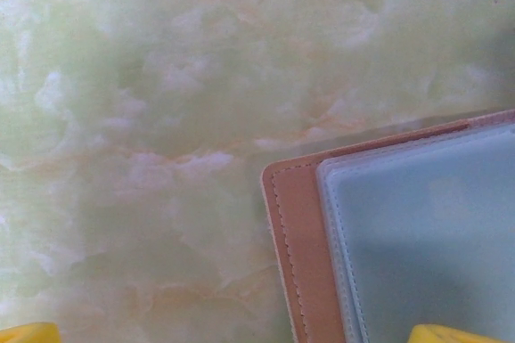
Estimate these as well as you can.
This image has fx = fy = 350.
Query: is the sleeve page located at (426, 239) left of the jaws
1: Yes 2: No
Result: 2
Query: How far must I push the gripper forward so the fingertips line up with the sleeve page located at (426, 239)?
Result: 12 millimeters.
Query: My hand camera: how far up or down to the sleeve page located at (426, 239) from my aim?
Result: Up: 19 millimeters.
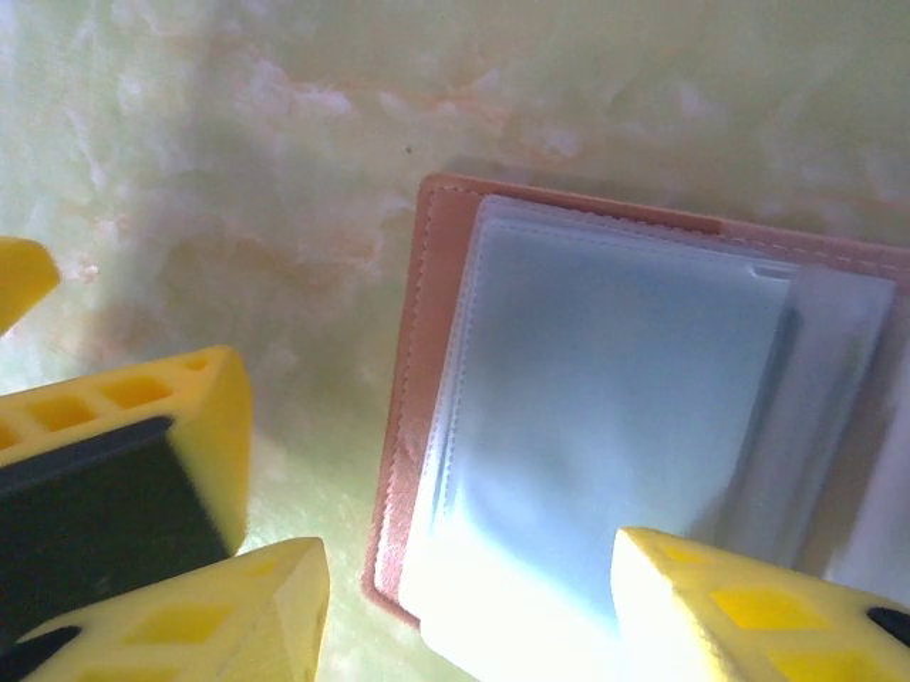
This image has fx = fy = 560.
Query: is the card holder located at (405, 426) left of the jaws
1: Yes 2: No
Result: 1
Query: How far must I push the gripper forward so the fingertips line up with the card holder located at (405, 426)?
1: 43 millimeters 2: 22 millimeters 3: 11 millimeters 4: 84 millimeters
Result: 1
